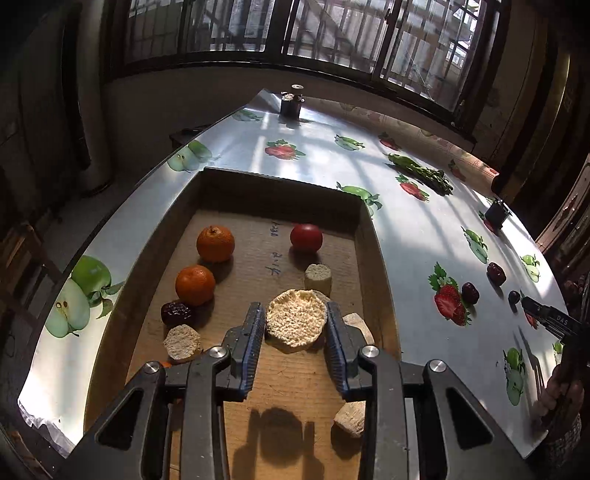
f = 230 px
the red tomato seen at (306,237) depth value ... 0.218m
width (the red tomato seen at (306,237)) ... 0.031m
